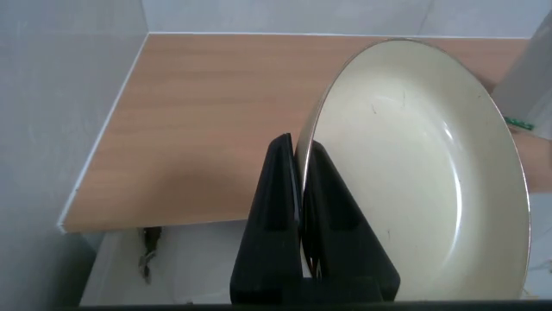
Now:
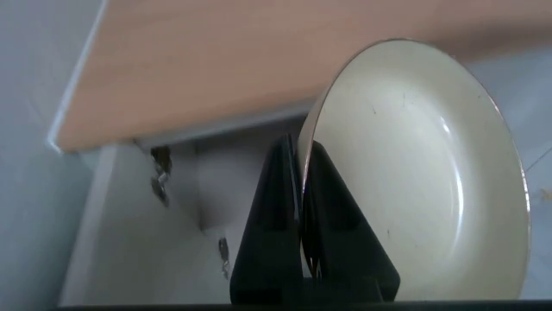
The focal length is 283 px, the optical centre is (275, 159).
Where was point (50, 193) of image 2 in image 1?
[46, 280]
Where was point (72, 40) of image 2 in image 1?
[98, 119]
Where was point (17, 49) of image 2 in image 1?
[52, 140]
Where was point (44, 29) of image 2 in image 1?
[77, 115]
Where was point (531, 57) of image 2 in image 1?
hidden
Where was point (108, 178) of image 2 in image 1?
[106, 269]
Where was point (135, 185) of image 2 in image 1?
[128, 270]
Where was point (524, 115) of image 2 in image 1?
hidden
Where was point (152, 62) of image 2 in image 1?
[166, 147]
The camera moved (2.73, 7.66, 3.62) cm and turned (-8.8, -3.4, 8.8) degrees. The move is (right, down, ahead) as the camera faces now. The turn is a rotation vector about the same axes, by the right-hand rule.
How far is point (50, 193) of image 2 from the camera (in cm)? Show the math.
Same point in image 1: (46, 280)
Lens distortion: small
With the camera's turn undone = (46, 280) rotated by (8.8, 3.4, -8.8) degrees = (100, 256)
Disparity in y = 256 - 193 = 63 px
Pixels from centre = 256 - 159 = 97 px
Depth = (focal length * move down - pixels from centre * move ahead) / disparity = (283 * 7.66 - 97 * 3.62) / 63 = (2167.78 - 351.14) / 63 = 1816.64 / 63 = 28.8 cm
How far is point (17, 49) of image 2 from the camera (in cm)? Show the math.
Same point in image 1: (52, 140)
Lens distortion: small
With the camera's turn undone = (52, 140) rotated by (8.8, 3.4, -8.8) degrees = (72, 130)
Disparity in y = 130 - 49 = 81 px
Pixels from centre = 130 - 159 = -29 px
Depth = (focal length * move down - pixels from centre * move ahead) / disparity = (283 * 7.66 - (-29) * 3.62) / 81 = (2167.78 - (-104.98)) / 81 = 2272.76 / 81 = 28.1 cm
